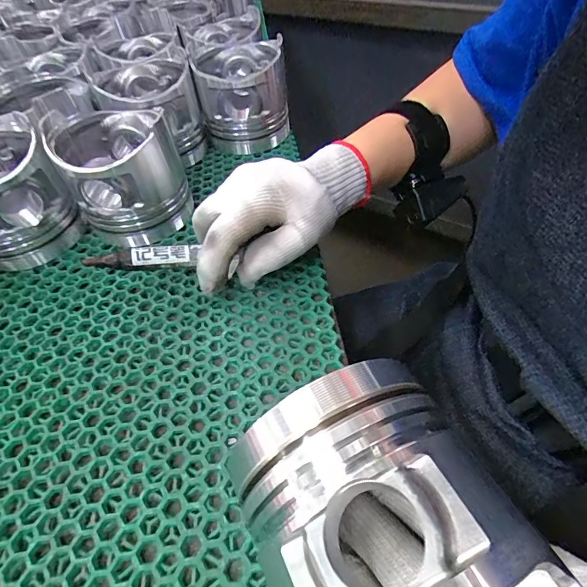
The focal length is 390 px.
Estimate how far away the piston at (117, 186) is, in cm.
32.0
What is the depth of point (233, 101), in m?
0.363
